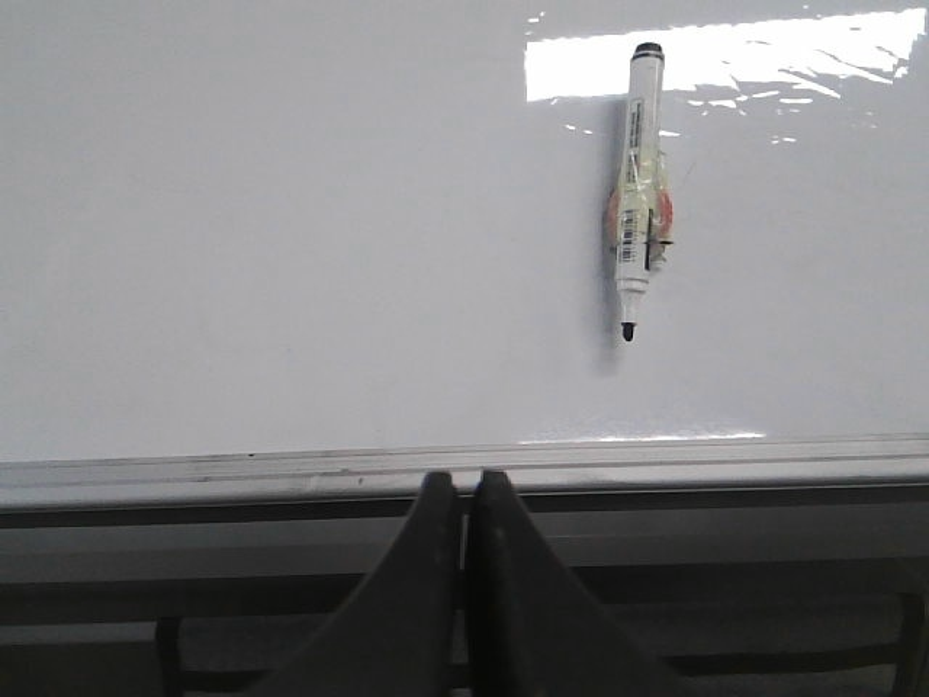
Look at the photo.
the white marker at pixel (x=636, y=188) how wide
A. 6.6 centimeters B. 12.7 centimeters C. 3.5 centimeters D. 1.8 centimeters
D
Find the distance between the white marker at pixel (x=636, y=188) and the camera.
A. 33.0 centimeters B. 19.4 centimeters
A
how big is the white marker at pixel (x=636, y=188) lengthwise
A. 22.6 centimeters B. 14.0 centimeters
B
